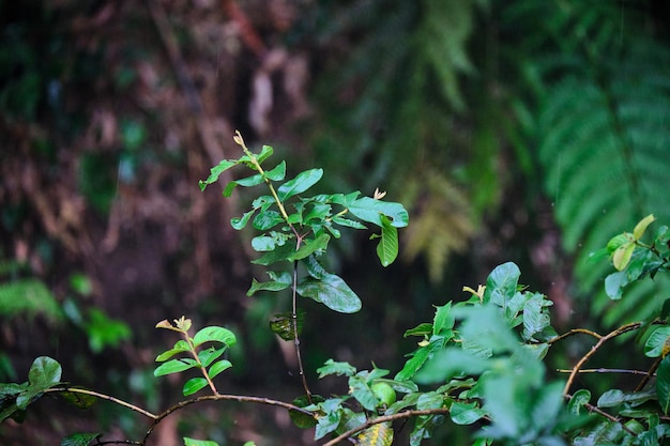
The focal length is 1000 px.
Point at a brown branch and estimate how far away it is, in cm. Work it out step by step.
Position in the image: (223, 398)
Endpoints: (156, 415), (313, 413)
Span in pixels = √((313 − 156)² + (415 − 413)²) = 157 px
True span ≈ 13.9 cm
Depth = focal length × true span ÷ span in pixels = 1000 × 13.9 ÷ 157 = 88.5 cm
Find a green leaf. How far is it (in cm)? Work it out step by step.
Position in the image: (330, 293)
Endpoints: (300, 281), (361, 305)
Span in pixels = √((361 − 300)² + (305 − 281)²) = 66 px
True span ≈ 6.1 cm
Depth = focal length × true span ÷ span in pixels = 1000 × 6.1 ÷ 66 = 92.4 cm
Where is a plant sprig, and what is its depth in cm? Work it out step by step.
Position in the image: (196, 354)
Endpoints: (156, 360), (234, 343)
Span in pixels = √((234 − 156)² + (360 − 343)²) = 80 px
True span ≈ 7.3 cm
Depth = focal length × true span ÷ span in pixels = 1000 × 7.3 ÷ 80 = 91.2 cm
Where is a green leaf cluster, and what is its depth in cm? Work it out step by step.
Position in the image: (307, 227)
Endpoints: (211, 169), (386, 265)
Span in pixels = √((386 − 211)² + (265 − 169)²) = 200 px
True span ≈ 18.7 cm
Depth = focal length × true span ÷ span in pixels = 1000 × 18.7 ÷ 200 = 93.5 cm
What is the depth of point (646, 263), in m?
0.918
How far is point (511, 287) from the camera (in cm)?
91.0
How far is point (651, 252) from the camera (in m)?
0.928
